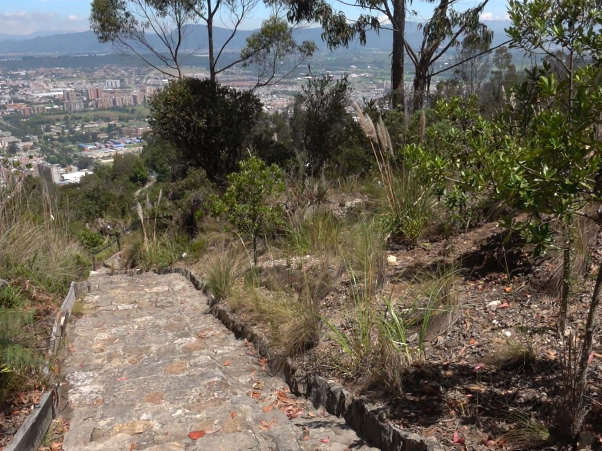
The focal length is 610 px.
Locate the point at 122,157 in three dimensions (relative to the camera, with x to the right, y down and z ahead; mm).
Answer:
(-9348, -3570, 32125)

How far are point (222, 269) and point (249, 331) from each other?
4.38ft

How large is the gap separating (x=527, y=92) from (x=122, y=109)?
150 feet

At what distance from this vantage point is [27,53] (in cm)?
7342

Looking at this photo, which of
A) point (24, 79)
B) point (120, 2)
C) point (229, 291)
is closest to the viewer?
point (229, 291)

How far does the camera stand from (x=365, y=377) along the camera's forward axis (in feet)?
11.3

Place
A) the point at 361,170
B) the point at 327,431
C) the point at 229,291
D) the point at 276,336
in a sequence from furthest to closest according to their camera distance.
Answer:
1. the point at 361,170
2. the point at 229,291
3. the point at 276,336
4. the point at 327,431

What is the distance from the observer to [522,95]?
2.89 meters

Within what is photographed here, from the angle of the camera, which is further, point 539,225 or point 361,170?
point 361,170

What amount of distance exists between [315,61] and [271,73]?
129 inches

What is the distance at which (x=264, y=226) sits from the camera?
22.1ft

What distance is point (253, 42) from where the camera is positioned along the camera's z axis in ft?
54.1

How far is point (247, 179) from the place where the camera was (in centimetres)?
658

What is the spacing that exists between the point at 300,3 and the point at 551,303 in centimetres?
1229

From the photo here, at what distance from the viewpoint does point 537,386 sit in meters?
2.89

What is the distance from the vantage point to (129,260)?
34.4 ft

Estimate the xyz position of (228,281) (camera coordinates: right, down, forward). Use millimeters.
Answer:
(-723, 553, 6060)

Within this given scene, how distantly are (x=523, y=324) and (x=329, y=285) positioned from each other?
5.84 feet

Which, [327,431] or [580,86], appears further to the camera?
[327,431]

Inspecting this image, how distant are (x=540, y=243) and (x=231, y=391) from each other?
239cm

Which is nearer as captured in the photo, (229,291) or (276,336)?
(276,336)

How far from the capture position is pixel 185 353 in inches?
188

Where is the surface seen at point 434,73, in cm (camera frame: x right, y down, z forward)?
(328, -373, 1485)
